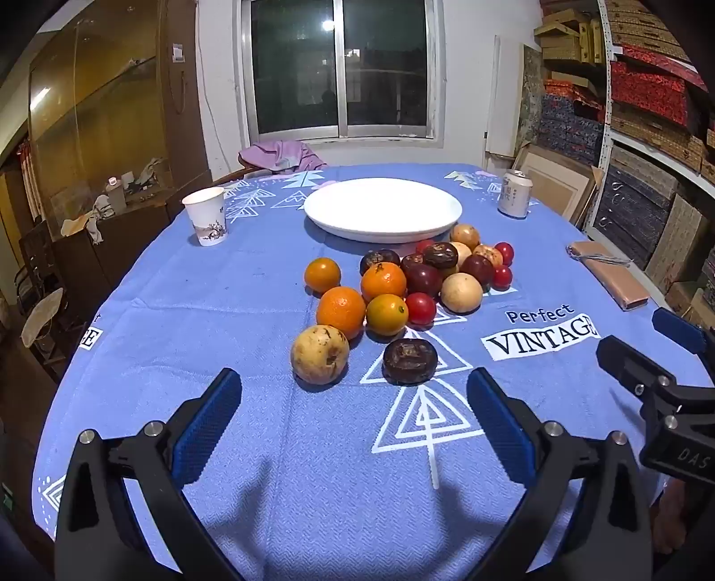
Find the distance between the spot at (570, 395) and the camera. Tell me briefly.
I'd say 17 cm.
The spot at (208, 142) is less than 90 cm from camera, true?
no
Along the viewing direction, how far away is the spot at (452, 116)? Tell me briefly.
Approximately 129 cm.
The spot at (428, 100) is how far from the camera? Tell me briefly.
131 cm from the camera.
